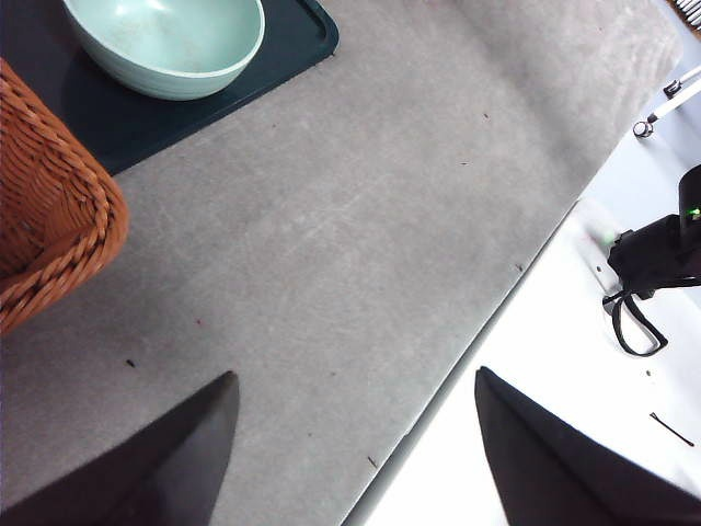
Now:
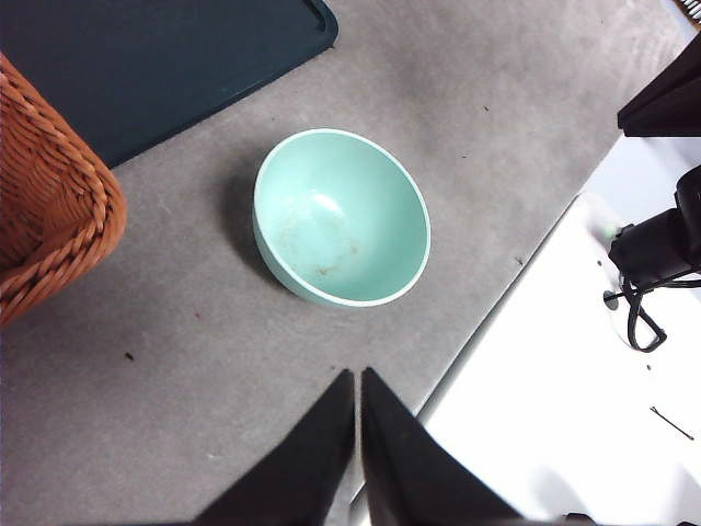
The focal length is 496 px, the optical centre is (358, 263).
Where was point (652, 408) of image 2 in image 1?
[652, 414]
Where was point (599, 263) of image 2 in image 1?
[598, 269]
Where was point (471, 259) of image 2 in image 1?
[471, 265]
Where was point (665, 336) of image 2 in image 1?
[666, 341]
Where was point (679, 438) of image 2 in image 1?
[680, 444]
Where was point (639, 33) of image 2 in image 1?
[637, 40]
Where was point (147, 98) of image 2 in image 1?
[149, 105]
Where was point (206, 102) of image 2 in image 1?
[207, 109]
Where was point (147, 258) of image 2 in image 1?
[148, 264]
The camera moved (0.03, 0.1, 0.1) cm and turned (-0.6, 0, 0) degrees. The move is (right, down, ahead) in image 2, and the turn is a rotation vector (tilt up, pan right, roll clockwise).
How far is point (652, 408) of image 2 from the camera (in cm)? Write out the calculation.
In image 1: (652, 414)
Lens distortion: small
With the camera's turn undone = (652, 414) rotated by (0.6, 0, 0) degrees = (651, 408)
Parallax in x = 651 − 652 = -1 px, too small to triangulate
Estimated depth ≈ 44.8 cm
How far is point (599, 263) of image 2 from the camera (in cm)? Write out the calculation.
In image 1: (598, 269)
Lens distortion: small
With the camera's turn undone = (598, 269) rotated by (0.6, 0, 0) degrees = (598, 264)
Parallax in x = 598 − 599 = -1 px, too small to triangulate
Estimated depth ≈ 48.7 cm
